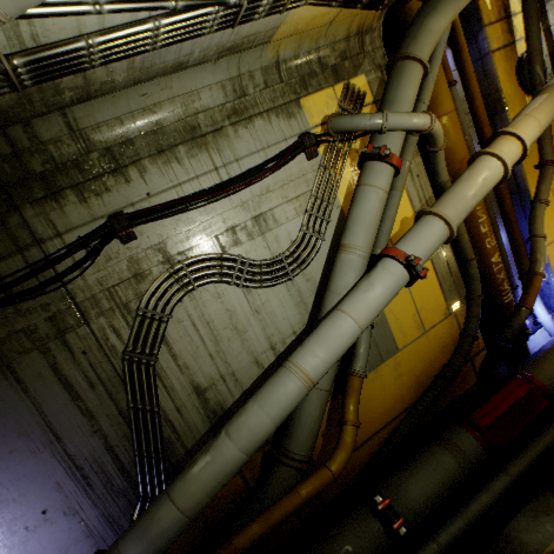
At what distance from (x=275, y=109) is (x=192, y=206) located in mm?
1954

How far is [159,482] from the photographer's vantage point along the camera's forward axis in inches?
197

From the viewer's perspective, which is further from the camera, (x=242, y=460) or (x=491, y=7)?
(x=491, y=7)

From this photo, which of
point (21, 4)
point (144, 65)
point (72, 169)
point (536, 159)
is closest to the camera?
point (21, 4)

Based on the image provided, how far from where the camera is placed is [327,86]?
605 cm

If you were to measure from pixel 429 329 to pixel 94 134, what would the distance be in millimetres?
6190

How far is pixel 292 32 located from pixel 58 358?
5230 mm

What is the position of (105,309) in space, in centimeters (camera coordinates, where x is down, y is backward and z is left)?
(44, -479, 222)

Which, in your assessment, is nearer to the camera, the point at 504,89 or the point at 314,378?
the point at 314,378

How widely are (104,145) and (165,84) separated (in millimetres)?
1082

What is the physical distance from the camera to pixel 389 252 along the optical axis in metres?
5.22

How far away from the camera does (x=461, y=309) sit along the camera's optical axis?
23.9 feet

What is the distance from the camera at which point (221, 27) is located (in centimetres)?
395

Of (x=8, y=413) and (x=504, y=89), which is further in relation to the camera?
(x=504, y=89)

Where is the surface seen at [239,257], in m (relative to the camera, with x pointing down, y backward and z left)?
(-0.27, -5.40, 0.54)

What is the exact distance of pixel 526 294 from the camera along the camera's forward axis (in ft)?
23.4

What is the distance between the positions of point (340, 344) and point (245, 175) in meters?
2.70

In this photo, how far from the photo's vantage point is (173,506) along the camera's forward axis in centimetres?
400

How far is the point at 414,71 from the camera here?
5.78m

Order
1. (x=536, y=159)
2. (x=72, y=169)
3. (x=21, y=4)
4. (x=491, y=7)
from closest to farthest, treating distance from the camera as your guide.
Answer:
(x=21, y=4) < (x=72, y=169) < (x=491, y=7) < (x=536, y=159)

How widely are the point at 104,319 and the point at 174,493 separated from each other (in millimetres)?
2284

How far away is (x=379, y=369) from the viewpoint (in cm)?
653

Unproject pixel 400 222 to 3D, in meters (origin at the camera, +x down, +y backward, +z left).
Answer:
(-0.92, -6.65, -2.14)
